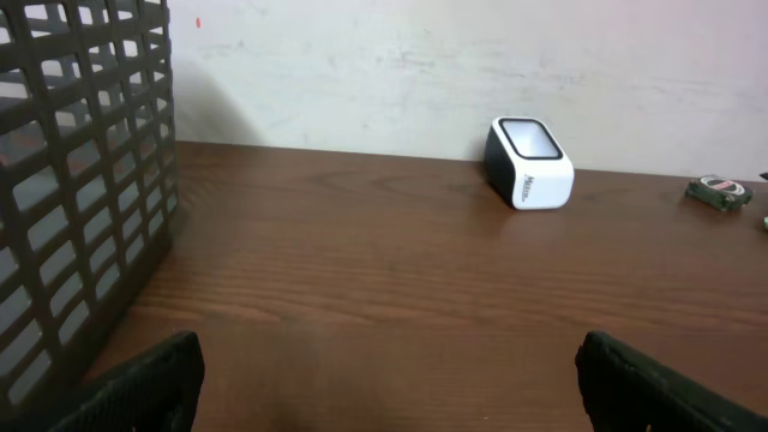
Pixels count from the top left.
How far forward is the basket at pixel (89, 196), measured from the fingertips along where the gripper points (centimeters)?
~15.5 centimeters
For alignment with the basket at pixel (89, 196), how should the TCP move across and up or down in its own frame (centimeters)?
left: 18.9 centimeters / down: 2.4 centimeters
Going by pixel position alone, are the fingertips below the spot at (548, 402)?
no
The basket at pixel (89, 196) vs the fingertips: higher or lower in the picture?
higher
